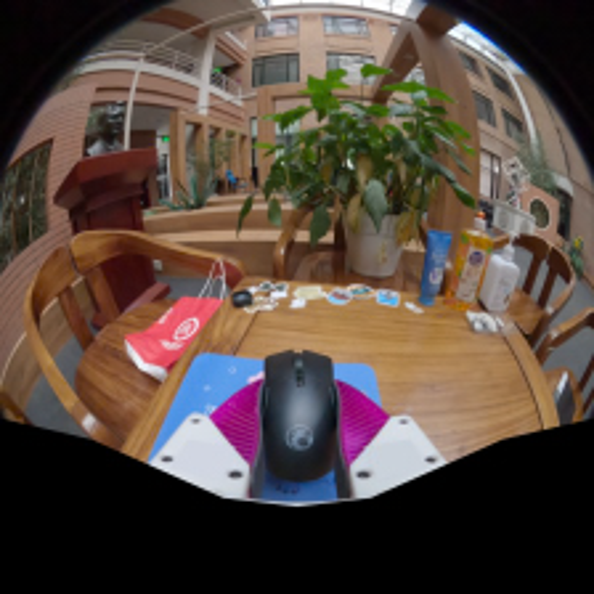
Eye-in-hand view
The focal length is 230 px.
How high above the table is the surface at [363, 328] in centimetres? 0.0 centimeters
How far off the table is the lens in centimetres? 24.6 centimeters
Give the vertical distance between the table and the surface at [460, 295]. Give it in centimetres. 3.6 centimeters
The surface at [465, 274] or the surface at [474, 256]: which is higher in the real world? The surface at [474, 256]
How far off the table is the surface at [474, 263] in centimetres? 11.6 centimeters
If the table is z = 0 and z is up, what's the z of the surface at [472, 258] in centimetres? 12.5 centimeters
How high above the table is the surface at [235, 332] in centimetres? 0.0 centimeters
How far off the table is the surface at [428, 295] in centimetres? 2.2 centimeters
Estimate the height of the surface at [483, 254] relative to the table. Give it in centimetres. 14.1 centimeters
